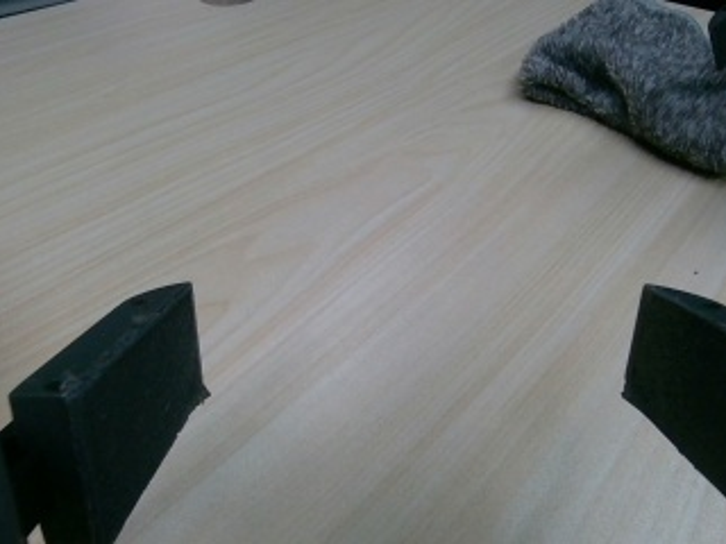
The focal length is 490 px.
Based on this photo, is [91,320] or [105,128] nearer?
[91,320]

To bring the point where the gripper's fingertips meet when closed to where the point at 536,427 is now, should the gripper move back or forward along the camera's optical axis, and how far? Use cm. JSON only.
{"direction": "forward", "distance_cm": 3.4}

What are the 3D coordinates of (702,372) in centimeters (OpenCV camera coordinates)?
(5.5, 1.6, 7.9)

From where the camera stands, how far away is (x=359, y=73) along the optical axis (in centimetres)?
31.1

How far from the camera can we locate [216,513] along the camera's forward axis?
0.131 m

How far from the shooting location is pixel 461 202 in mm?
221

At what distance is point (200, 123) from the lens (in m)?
0.270

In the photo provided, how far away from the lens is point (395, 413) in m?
0.151

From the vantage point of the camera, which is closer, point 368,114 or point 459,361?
point 459,361

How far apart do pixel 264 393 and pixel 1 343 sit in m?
0.096

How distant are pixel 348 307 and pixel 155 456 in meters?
0.106

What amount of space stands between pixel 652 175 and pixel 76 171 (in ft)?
0.917

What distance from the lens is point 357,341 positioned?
0.557 feet

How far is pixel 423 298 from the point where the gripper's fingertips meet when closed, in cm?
7.0

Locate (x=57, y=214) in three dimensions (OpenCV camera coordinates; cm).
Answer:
(-13.5, -2.6, 21.8)

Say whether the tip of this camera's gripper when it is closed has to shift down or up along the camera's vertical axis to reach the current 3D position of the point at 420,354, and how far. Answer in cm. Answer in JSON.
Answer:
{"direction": "down", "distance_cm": 2.0}

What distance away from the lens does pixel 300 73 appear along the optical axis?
31.2 centimetres

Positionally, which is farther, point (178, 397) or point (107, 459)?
point (178, 397)

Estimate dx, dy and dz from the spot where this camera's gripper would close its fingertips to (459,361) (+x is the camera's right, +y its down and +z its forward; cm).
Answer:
(2.1, 2.2, 5.0)

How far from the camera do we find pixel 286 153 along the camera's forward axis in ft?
0.819

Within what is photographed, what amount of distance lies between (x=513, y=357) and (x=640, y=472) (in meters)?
0.048

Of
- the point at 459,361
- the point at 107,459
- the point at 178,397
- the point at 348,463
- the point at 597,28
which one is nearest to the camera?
the point at 107,459

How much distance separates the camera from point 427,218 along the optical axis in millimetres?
214

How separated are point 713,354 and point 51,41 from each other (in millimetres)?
427

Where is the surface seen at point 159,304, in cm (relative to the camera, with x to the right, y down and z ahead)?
(-3.4, 0.6, 8.3)

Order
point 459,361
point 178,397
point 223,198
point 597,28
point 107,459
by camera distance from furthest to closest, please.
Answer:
point 597,28 → point 223,198 → point 459,361 → point 178,397 → point 107,459

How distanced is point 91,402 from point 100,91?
0.293 meters
